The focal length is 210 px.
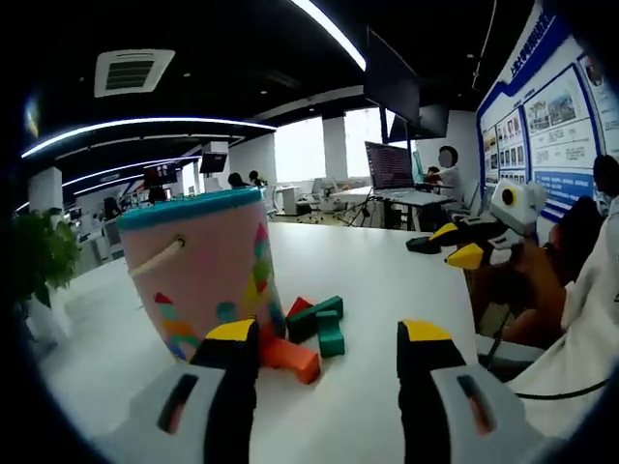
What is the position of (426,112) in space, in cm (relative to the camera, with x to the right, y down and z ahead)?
(84.3, -99.8, 129.3)

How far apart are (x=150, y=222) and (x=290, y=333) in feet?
0.71

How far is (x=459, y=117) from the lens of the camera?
9.945ft

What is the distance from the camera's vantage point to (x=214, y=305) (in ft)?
0.52

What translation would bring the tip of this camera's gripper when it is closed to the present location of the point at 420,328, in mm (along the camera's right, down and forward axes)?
(55, 0, -32)

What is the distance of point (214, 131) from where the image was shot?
458.6 centimetres

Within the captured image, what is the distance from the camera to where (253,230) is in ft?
0.62

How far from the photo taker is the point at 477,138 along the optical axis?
296.0 cm

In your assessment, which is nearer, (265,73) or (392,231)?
(392,231)

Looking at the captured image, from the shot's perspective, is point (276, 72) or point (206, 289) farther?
point (276, 72)

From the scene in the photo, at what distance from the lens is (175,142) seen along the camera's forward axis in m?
4.38

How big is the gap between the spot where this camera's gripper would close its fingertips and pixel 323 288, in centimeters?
26.1

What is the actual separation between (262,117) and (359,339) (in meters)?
5.49

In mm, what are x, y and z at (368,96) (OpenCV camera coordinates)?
(164, -507, 608)

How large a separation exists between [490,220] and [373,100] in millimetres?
647

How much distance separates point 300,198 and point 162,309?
4750 millimetres

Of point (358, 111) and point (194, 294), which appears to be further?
point (358, 111)

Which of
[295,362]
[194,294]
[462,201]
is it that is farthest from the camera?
[462,201]

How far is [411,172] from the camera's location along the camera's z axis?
1.00 metres

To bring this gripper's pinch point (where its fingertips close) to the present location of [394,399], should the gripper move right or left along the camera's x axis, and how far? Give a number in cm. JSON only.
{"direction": "right", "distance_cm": 7.5}

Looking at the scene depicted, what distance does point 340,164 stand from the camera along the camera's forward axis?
472.5 cm

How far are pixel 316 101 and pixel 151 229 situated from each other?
15.273 ft

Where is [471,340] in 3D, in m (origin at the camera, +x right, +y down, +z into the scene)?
(0.202, 0.145, 0.193)

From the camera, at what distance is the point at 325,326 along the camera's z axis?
0.825 ft

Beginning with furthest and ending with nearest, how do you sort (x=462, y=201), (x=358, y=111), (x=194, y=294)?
(x=358, y=111), (x=462, y=201), (x=194, y=294)

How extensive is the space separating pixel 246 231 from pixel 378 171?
30.99 inches

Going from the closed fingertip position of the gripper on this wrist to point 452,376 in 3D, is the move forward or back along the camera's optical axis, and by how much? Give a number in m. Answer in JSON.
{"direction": "back", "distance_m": 0.076}
